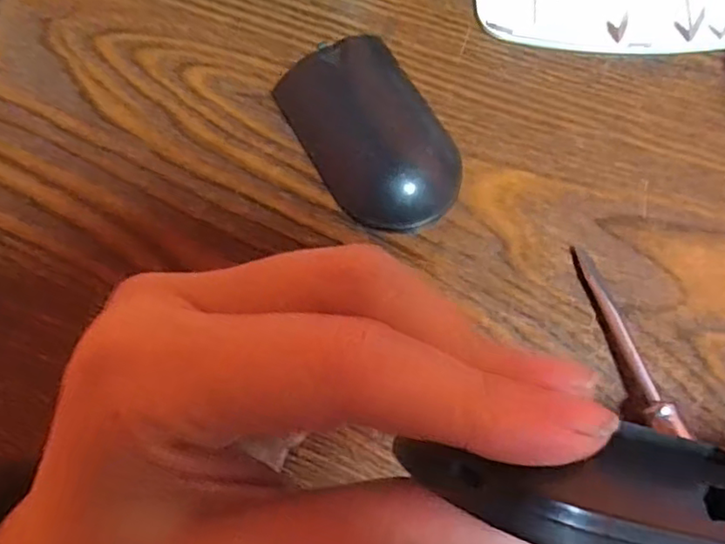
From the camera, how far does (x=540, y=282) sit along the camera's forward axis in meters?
0.216

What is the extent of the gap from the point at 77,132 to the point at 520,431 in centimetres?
21.2

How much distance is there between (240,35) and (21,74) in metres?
0.088

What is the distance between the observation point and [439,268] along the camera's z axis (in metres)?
0.218

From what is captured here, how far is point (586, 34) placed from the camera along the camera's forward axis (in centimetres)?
24.6

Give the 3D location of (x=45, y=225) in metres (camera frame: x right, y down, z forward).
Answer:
(-0.117, -0.017, 0.230)

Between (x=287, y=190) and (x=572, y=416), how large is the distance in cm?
15.9

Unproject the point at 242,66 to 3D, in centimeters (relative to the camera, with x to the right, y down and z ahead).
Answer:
(-4.7, -8.1, 24.6)

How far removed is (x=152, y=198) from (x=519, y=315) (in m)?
0.139

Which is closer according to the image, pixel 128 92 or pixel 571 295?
pixel 571 295

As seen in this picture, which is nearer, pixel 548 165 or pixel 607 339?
pixel 607 339

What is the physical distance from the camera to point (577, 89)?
24.1 cm

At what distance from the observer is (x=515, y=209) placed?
0.226m

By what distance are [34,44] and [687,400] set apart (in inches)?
10.96

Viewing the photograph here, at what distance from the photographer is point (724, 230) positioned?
0.222 metres

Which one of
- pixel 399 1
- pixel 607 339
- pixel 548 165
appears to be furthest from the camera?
pixel 399 1

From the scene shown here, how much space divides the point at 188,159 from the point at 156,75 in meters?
0.040

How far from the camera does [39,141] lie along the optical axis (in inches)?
9.29

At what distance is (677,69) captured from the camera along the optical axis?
244 millimetres

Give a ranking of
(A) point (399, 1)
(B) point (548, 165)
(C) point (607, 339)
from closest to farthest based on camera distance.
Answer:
(C) point (607, 339) < (B) point (548, 165) < (A) point (399, 1)

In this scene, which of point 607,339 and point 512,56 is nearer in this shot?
point 607,339

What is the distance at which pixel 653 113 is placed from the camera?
0.777ft

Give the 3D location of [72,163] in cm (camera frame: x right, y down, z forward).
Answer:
(-10.9, -4.1, 23.4)
